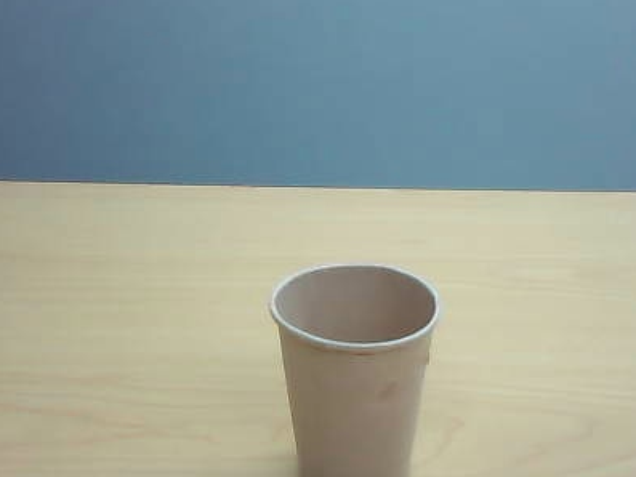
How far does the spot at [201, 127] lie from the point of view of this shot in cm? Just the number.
71.9
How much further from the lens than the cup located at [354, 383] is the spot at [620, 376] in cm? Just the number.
12.9
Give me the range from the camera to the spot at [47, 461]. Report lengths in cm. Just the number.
36.0
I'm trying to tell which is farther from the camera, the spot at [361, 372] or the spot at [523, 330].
spot at [523, 330]
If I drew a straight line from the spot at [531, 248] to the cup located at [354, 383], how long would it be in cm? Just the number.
34.5
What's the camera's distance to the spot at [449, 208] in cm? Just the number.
67.0
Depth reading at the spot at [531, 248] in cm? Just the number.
58.6
